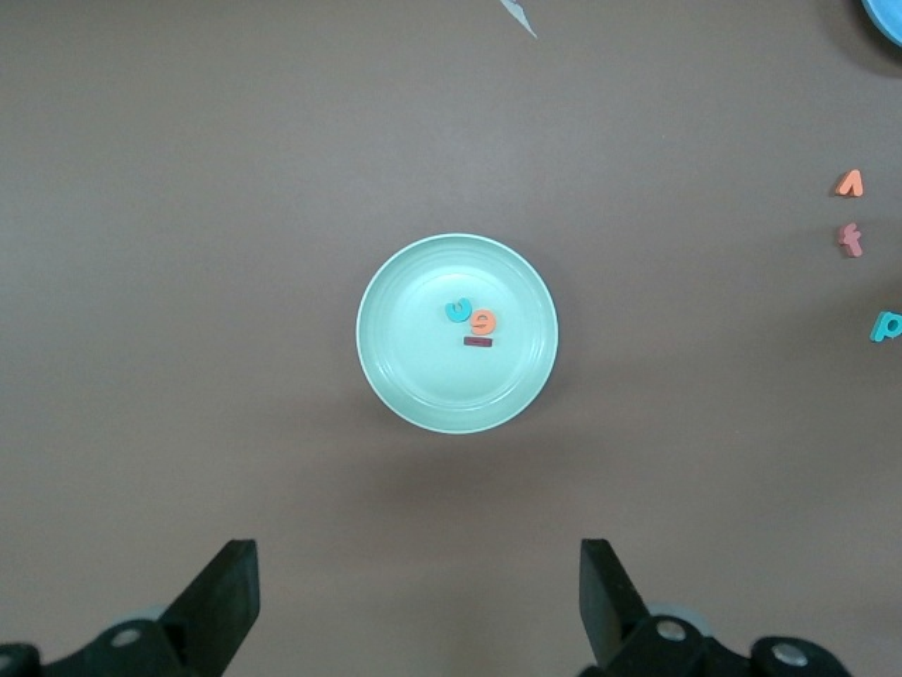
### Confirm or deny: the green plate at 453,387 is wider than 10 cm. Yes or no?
yes

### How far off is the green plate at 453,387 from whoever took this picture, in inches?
I'd estimate 22.0 in.

